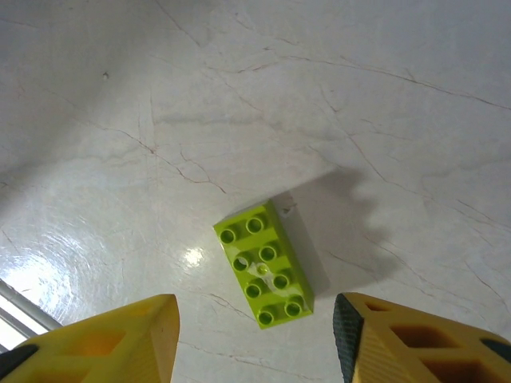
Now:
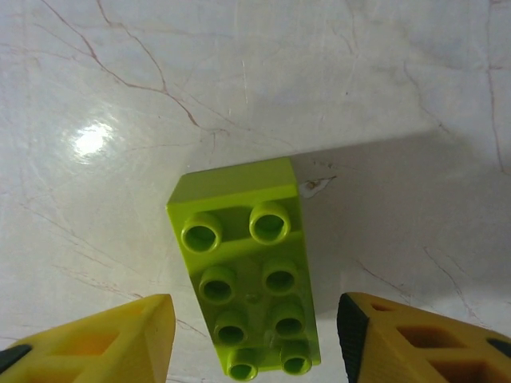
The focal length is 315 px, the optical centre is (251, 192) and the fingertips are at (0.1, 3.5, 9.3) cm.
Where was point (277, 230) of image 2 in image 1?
[259, 227]
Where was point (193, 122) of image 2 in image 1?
[224, 192]
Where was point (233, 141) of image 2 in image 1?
[243, 196]
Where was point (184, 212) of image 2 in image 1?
[220, 227]
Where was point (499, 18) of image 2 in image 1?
[342, 116]
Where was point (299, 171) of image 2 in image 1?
[276, 204]
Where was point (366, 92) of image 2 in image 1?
[295, 160]
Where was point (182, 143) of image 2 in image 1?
[221, 202]
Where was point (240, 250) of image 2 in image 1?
[247, 241]
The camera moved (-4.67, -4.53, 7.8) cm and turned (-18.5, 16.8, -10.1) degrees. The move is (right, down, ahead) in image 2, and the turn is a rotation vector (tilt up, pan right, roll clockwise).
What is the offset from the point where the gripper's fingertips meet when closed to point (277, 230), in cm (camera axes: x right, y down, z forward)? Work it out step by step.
In image 1: (259, 227)
Lens distortion: small
Without the rotation = (259, 227) rotated by (18.5, -16.8, 10.1) degrees = (166, 116)
Disparity in y = 116 - 230 = -114 px
Pixels from centre = 116 - 192 = -76 px
Depth = (focal length * move down - pixels from centre * move ahead) / disparity = (315 * (-4.53) - (-76) * 7.8) / (-114) = (-1426.95 - (-592.8)) / (-114) = -834.15 / (-114) = 7.3 cm
Right of the camera = (x - centre x) * depth / focal length = (277 - 251) * 7.3 / 315 = 0.6 cm
Down from the camera = (y - centre y) * depth / focal length = (230 - 192) * 7.3 / 315 = 0.9 cm
From the fingertips = (right, down, depth) - fingertips = (0.6, 0.9, 7.3) - (0.1, 3.5, 9.3) = (0.5, -2.6, -2.0) cm
Would closing now pinch that exact spot? no
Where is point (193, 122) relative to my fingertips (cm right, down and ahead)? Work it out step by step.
In image 1: (224, 192)
Lens distortion: small
Without the rotation = (224, 192) rotated by (18.5, -16.8, 10.1) degrees = (131, 68)
Disparity in x = 131 - 193 = -62 px
Pixels from centre = 131 - 251 = -120 px
Depth = (focal length * move right - pixels from centre * move ahead) / disparity = (315 * (-4.67) - (-120) * 7.8) / (-62) = (-1471.05 - (-936)) / (-62) = -535.05 / (-62) = 8.6 cm
Right of the camera = (x - centre x) * depth / focal length = (193 - 251) * 8.6 / 315 = -1.6 cm
Down from the camera = (y - centre y) * depth / focal length = (122 - 192) * 8.6 / 315 = -1.9 cm
From the fingertips = (right, down, depth) - fingertips = (-1.6, -1.9, 8.6) - (0.1, 3.5, 9.3) = (-1.7, -5.4, -0.7) cm
Would closing now pinch that exact spot? no
